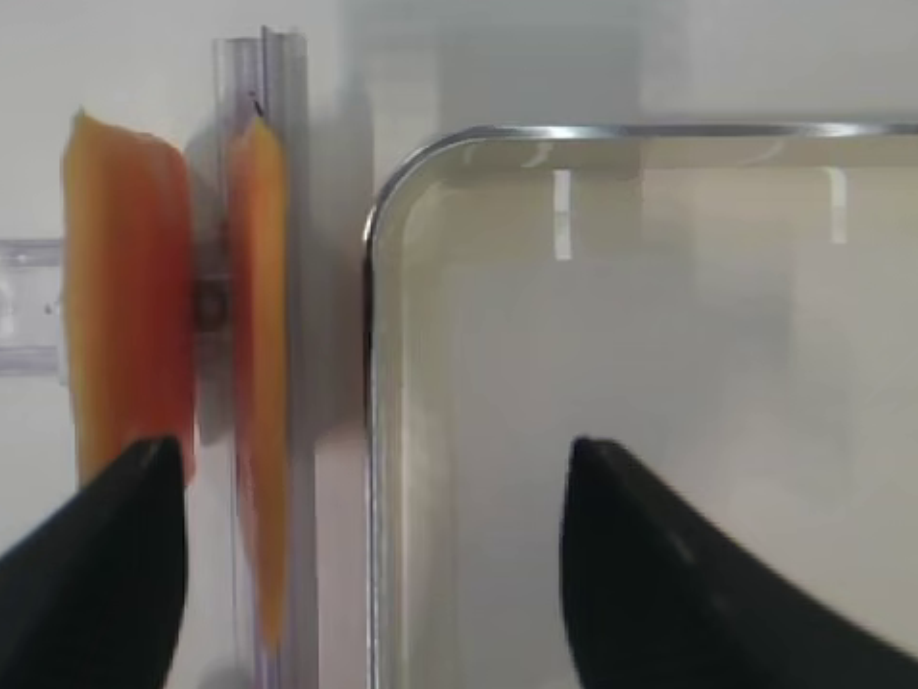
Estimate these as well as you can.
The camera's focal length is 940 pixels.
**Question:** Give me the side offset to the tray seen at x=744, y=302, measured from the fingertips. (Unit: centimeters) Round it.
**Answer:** right: 10 cm

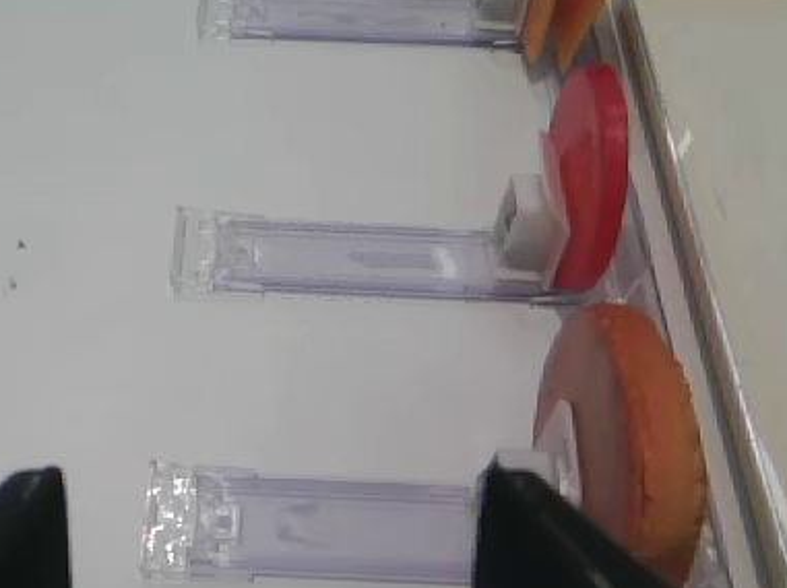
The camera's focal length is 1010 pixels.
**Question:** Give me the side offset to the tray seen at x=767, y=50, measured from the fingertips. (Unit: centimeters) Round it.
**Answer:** right: 24 cm

